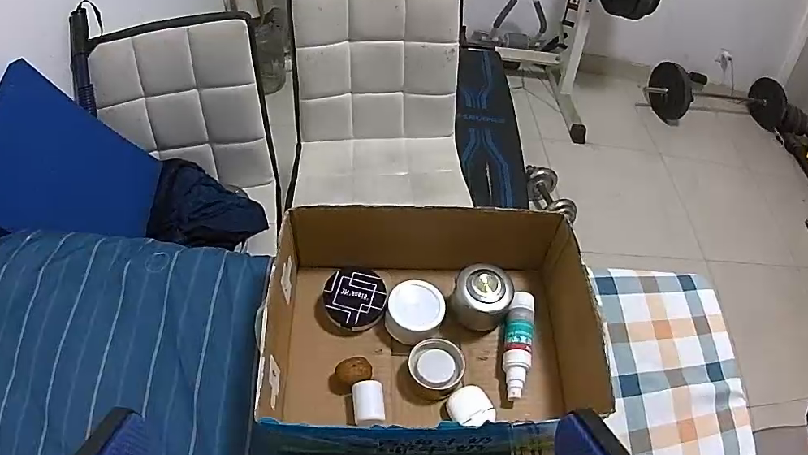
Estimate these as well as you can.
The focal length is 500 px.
If someone blew on the checked cloth at (x=681, y=408) from the side facing away from the middle of the photo, which way would it drift in the image, left or right?
Left.
Suppose another picture is butted against this photo's right edge. Is the checked cloth at (x=681, y=408) nearer that shared border than the opposite edge?
Yes.
